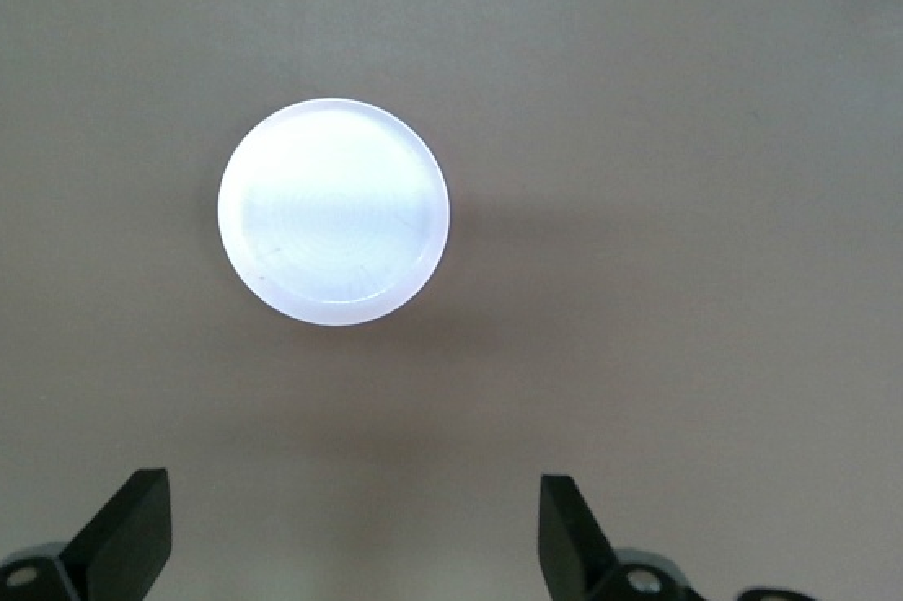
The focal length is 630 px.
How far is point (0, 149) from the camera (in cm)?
50.7
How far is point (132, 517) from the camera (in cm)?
12.8
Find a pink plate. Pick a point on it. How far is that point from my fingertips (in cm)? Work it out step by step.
Where the fingertips would meet: pixel (360, 489), depth ~ 16.4 cm
Pink plate: pixel (333, 210), depth ~ 52.4 cm
Forward = object depth - fingertip depth = 52.4 - 16.4 = 36.0 cm
Right of the fingertips ~ -4.6 cm
Down from the fingertips ~ -10.0 cm
Straight-line distance = sqrt(forward**2 + right**2 + down**2) = sqrt(36.0**2 + (-4.6)**2 + (-10.0)**2) = 37.6 cm
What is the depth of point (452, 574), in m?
0.616
